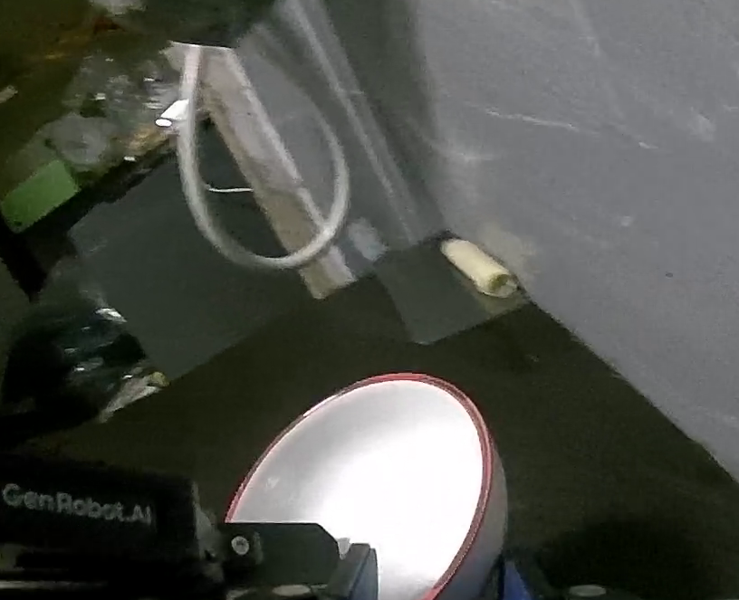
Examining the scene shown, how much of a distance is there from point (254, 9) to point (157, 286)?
31.59 inches

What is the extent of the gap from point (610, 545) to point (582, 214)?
5.59 inches

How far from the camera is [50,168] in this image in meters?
1.855

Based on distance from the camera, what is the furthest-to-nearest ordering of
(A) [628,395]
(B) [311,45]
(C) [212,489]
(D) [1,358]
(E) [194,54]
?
1. (D) [1,358]
2. (B) [311,45]
3. (E) [194,54]
4. (C) [212,489]
5. (A) [628,395]

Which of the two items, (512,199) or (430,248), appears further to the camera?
(430,248)

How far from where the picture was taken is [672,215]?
206mm

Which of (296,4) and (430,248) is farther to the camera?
(296,4)

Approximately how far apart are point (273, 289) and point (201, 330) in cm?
15.8

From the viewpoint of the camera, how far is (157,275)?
1.186 meters

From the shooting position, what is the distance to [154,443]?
0.518m

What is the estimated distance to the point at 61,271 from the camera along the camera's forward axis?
6.188 feet

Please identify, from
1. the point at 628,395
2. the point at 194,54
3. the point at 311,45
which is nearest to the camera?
the point at 628,395

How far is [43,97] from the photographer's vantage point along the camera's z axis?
73.44 inches

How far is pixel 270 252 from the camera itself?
1213 mm

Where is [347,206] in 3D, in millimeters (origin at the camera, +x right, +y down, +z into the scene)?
(-26, -106, 758)

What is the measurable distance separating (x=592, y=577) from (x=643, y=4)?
0.666ft

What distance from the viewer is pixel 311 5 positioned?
0.645 metres

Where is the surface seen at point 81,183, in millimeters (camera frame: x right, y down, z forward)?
(-876, -374, 1887)

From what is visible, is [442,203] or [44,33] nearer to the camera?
[442,203]

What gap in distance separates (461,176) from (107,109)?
5.875 ft

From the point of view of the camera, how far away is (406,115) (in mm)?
522

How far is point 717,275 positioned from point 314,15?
0.567 metres

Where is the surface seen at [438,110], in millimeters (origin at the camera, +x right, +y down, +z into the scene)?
(43, -125, 426)
